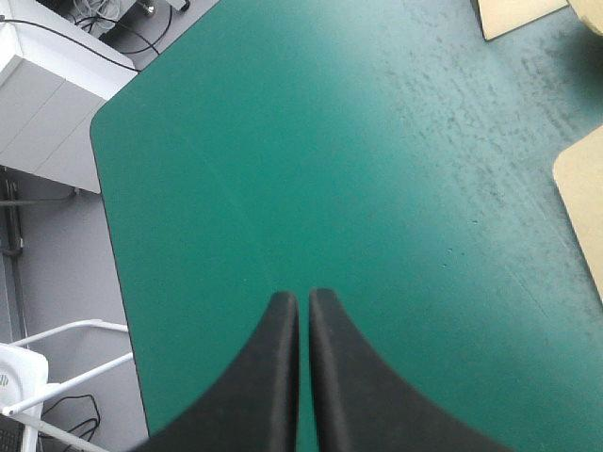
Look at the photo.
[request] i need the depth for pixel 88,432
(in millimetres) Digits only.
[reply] 1563
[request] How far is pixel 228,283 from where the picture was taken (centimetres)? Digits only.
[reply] 48.5
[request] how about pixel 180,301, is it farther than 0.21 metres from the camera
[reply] yes
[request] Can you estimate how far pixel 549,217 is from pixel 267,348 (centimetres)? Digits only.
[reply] 32.2
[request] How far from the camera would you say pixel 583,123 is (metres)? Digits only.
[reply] 0.350
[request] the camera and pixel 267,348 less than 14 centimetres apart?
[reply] yes
